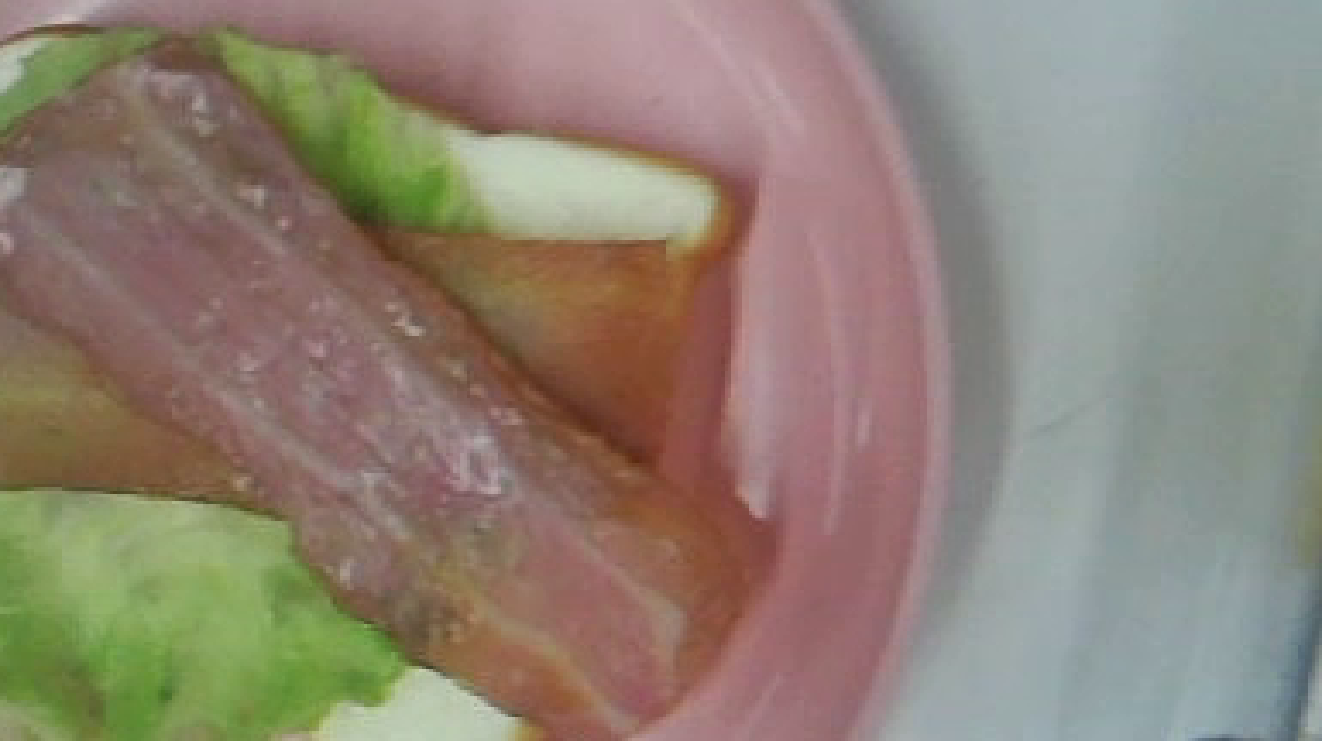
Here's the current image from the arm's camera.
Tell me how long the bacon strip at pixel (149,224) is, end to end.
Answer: 132 millimeters
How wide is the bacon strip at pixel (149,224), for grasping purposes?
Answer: 42 millimeters
